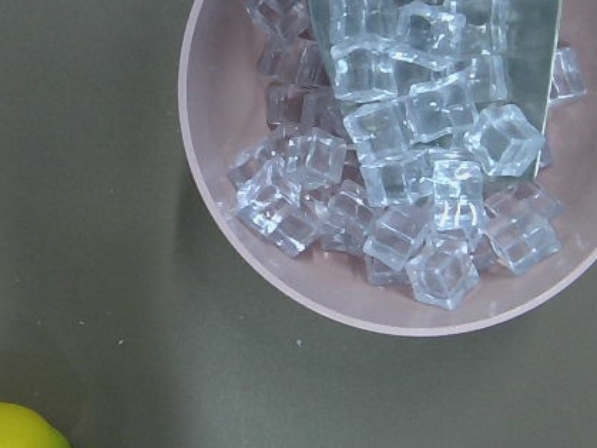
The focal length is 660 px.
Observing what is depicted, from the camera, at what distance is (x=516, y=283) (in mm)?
300

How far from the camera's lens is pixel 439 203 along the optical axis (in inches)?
11.38

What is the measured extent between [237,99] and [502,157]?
0.424 ft

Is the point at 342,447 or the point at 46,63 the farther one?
the point at 342,447

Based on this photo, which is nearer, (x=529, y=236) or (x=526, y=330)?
(x=529, y=236)

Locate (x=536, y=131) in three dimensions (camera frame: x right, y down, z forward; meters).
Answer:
(0.099, -0.039, 0.282)

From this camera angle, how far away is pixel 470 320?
11.35 inches

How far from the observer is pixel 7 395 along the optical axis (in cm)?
35.8

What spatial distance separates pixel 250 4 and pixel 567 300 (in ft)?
0.788

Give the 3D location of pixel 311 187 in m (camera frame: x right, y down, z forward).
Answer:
(0.006, -0.017, 0.309)

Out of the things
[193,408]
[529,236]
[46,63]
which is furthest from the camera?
[193,408]

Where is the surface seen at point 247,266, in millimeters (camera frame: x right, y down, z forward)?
(-29, 23, 366)

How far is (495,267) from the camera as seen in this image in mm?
310

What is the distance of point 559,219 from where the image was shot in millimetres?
312

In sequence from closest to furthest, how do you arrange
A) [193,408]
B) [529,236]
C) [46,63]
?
[529,236]
[46,63]
[193,408]

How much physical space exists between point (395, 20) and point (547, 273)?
127mm

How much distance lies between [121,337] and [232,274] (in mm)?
70

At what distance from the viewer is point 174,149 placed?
356 millimetres

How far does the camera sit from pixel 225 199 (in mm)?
287

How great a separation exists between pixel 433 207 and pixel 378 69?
0.064m

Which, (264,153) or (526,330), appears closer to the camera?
(264,153)

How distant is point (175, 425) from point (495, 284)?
18.9cm

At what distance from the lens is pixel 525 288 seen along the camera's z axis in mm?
294
